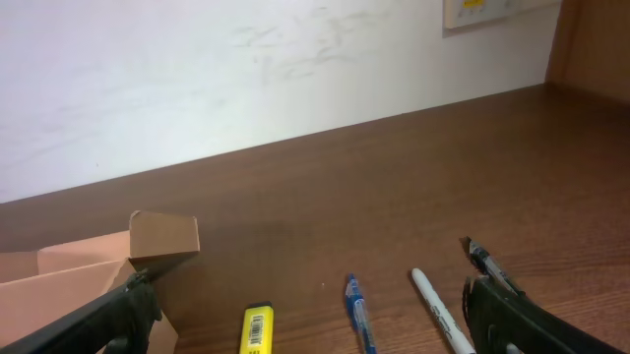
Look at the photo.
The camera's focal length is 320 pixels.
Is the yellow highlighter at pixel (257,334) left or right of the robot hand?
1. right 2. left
2.
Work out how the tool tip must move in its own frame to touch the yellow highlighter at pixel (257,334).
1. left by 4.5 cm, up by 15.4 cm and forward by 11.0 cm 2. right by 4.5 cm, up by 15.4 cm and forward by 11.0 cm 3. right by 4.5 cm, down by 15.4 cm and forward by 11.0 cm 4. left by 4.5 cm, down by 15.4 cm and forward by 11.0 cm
4.
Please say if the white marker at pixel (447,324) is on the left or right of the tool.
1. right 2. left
1.
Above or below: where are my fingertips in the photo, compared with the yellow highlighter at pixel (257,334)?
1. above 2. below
1.
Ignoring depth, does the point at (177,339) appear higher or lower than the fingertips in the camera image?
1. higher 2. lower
2.
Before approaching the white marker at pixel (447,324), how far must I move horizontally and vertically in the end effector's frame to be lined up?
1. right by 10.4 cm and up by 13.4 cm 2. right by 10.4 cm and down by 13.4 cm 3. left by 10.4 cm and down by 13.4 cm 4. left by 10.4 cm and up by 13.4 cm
2.
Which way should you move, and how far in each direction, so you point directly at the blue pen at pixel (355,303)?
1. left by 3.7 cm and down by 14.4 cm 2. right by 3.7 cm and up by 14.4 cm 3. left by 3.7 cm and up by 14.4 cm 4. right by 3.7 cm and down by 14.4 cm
4.
